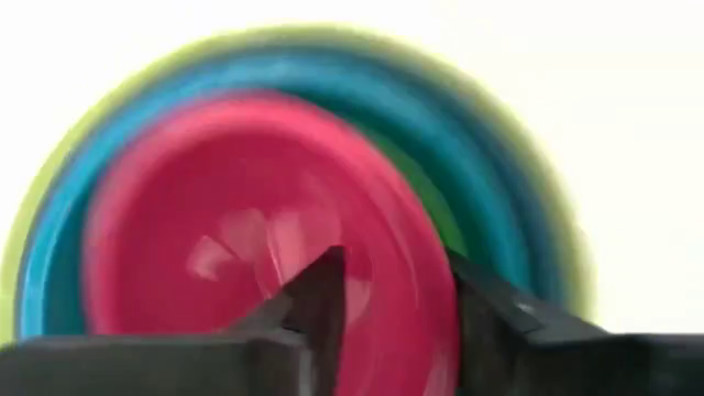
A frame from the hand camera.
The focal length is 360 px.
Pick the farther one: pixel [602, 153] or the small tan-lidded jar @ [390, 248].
Not in view
